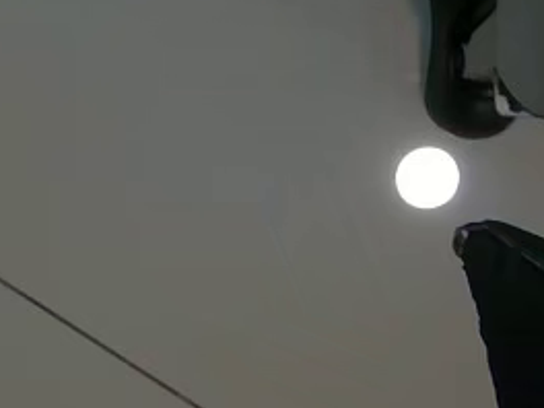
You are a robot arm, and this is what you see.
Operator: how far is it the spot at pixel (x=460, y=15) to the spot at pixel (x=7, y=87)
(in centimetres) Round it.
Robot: Straight line: 33 centimetres.
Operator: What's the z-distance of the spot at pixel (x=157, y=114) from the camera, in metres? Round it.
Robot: It's about 0.62 metres away.
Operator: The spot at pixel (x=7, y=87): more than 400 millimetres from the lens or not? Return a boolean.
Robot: True
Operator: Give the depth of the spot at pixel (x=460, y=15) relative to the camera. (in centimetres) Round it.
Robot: 56 centimetres from the camera.
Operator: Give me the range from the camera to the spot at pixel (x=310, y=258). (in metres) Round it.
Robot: Looks like 0.66 metres.
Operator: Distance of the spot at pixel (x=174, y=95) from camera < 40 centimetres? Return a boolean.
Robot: False
